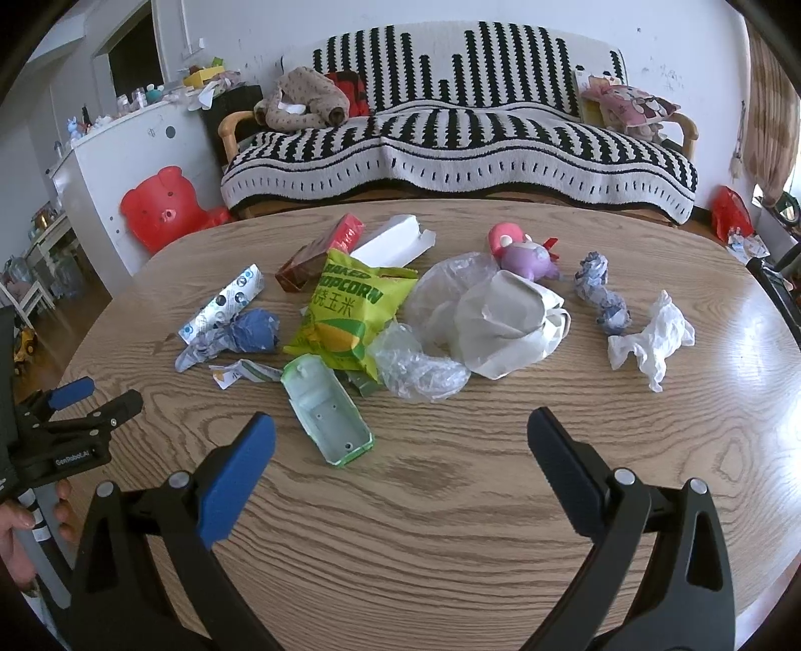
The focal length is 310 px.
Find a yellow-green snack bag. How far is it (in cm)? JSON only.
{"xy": [354, 299], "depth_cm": 19.5}
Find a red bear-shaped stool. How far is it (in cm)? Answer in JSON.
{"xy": [162, 211], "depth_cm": 86.9}
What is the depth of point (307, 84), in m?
0.887
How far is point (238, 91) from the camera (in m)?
0.993
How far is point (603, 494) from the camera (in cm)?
5.8
